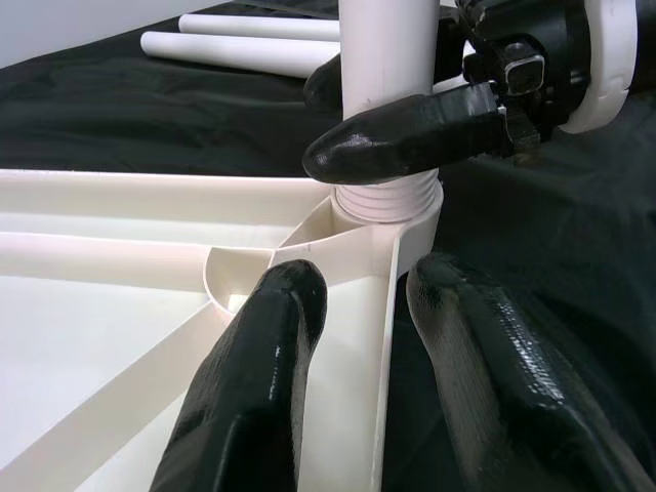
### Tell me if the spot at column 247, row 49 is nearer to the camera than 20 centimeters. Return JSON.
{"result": false}

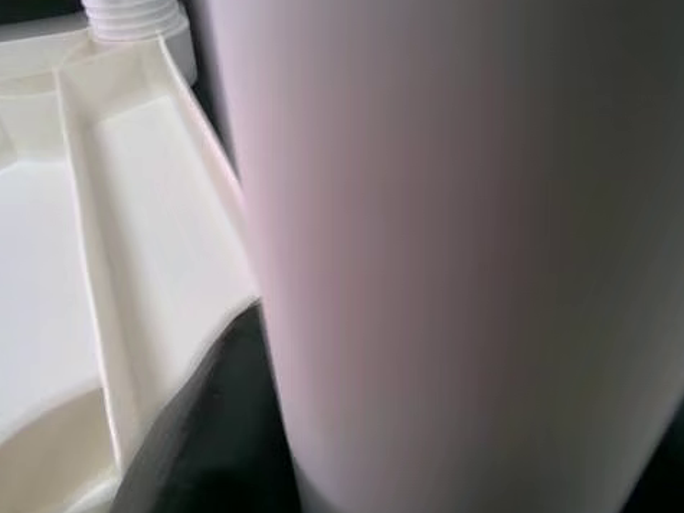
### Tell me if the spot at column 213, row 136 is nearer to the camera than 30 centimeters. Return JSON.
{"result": true}

